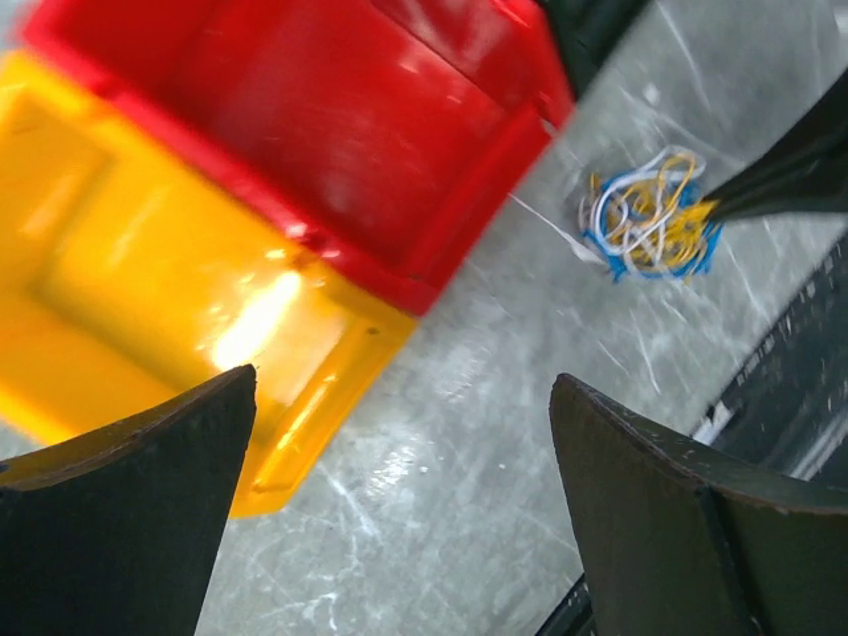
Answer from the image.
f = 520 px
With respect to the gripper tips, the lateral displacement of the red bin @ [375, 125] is 2.0 centimetres to the left.
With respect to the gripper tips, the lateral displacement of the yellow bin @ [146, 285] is 13.7 centimetres to the left.
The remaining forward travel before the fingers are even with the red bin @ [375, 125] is 15.9 centimetres.
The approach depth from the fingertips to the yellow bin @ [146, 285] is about 9.9 centimetres.
